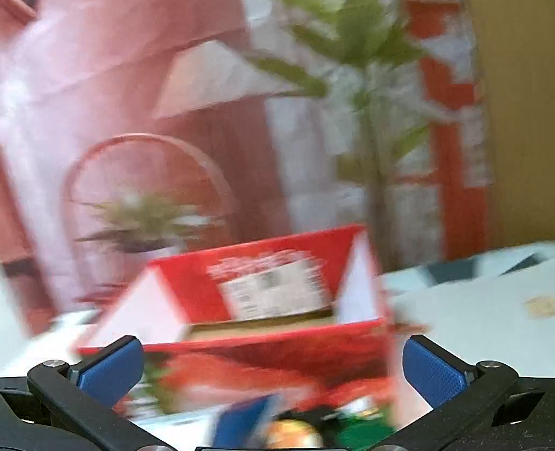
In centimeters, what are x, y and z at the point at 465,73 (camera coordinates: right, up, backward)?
(35.8, 29.6, -66.9)

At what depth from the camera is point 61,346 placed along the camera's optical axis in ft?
2.170

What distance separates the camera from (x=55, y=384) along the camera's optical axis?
73 mm

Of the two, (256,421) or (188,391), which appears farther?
(188,391)

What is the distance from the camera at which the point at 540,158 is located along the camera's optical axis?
0.659 m

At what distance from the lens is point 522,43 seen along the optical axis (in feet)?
1.939

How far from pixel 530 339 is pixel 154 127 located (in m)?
0.771

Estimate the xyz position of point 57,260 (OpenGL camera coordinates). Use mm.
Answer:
(-586, -86, -952)

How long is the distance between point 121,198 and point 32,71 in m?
0.401

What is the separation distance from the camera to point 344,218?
0.809 m

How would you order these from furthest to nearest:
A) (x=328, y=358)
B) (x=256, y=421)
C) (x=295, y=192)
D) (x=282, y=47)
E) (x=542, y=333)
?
1. (x=295, y=192)
2. (x=282, y=47)
3. (x=542, y=333)
4. (x=328, y=358)
5. (x=256, y=421)

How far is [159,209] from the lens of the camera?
85.9 cm

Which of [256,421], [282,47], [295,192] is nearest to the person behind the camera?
[256,421]

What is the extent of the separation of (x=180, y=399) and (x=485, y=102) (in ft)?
2.341

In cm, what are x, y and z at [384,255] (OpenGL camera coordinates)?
(22.5, -6.2, -81.8)

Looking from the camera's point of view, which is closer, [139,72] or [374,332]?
[374,332]

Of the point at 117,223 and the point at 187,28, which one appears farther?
the point at 117,223

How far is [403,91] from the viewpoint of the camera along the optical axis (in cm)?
70.4

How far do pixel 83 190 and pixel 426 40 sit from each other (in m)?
0.809

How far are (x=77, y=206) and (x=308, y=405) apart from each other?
0.775m

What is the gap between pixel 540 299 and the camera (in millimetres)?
482

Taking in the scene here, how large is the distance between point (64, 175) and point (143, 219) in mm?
238

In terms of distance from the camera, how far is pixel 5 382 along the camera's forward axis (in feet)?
0.244
